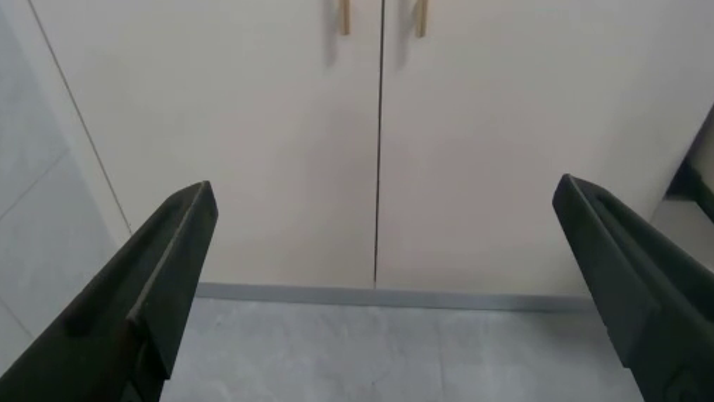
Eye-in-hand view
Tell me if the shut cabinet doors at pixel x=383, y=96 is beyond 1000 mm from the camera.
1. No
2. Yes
1
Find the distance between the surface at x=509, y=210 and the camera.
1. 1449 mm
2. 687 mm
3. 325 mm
2
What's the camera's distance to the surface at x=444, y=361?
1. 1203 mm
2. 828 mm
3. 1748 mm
2
